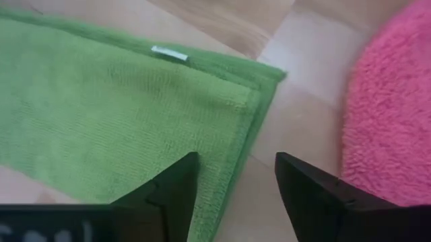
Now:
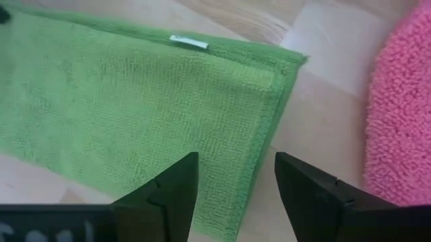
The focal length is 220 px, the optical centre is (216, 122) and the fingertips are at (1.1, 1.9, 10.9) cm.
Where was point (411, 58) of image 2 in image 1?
[383, 69]
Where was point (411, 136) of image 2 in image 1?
[384, 146]
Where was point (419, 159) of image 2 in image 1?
[392, 169]
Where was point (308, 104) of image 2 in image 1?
[288, 113]
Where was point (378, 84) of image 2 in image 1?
[353, 94]
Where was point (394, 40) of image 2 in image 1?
[368, 52]
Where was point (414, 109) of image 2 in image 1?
[387, 119]
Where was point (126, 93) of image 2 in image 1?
[106, 102]
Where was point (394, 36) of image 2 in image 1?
[368, 48]
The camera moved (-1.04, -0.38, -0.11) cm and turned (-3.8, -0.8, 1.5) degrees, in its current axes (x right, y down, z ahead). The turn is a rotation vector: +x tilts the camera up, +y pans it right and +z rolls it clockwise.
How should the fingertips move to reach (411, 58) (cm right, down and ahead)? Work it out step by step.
Same point in image 1: (383, 69)
Lens distortion: small
Without the rotation = (383, 69) rotated by (3.8, 0.8, -1.5) degrees = (390, 48)
Disparity in x = 390 - 411 = -21 px
Pixels from centre = 390 - 216 = 174 px
Depth = (focal length · move right - pixels from centre · move ahead) / disparity = (220 · (-1.04) - 174 · (-0.11)) / (-21) = (-228.8 - (-19.14)) / (-21) = -209.66 / (-21) = 10.0 cm
Right of the camera = (x - centre x) · depth / focal length = (411 - 216) · 10.0 / 220 = 8.9 cm
Down from the camera = (y - centre y) · depth / focal length = (58 - 122) · 10.0 / 220 = -2.9 cm
From the fingertips = (right, down, depth) - fingertips = (8.9, -2.9, 10.0) - (1.1, 1.9, 10.9) = (7.8, -4.8, -0.9) cm
Between the fingers? no
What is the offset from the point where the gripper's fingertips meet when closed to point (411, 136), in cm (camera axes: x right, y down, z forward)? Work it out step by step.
Same point in image 1: (384, 146)
Lens distortion: small
Without the rotation = (384, 146) rotated by (3.8, 0.8, -1.5) degrees = (389, 127)
Disparity in x = 389 - 411 = -22 px
Pixels from centre = 389 - 216 = 173 px
Depth = (focal length · move right - pixels from centre · move ahead) / disparity = (220 · (-1.04) - 173 · (-0.11)) / (-22) = (-228.8 - (-19.03)) / (-22) = -209.77 / (-22) = 9.5 cm
Right of the camera = (x - centre x) · depth / focal length = (411 - 216) · 9.5 / 220 = 8.4 cm
Down from the camera = (y - centre y) · depth / focal length = (136 - 122) · 9.5 / 220 = 0.6 cm
From the fingertips = (right, down, depth) - fingertips = (8.4, 0.6, 9.5) - (1.1, 1.9, 10.9) = (7.3, -1.3, -1.4) cm
Between the fingers? no
